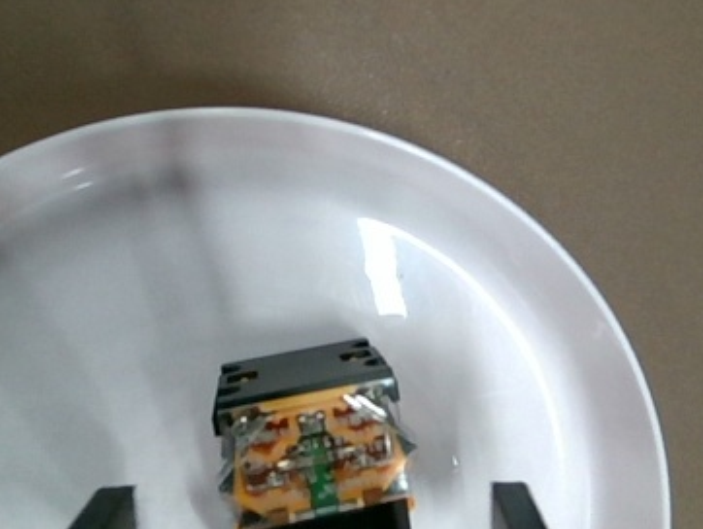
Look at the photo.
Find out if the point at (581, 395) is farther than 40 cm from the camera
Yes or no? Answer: no
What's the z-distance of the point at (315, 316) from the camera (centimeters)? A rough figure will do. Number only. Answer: 16
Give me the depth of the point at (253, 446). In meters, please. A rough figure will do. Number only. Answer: 0.14
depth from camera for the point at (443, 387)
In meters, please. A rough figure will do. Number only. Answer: 0.17
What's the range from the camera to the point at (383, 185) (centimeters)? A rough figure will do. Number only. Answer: 15
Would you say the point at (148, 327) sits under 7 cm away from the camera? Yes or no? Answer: no
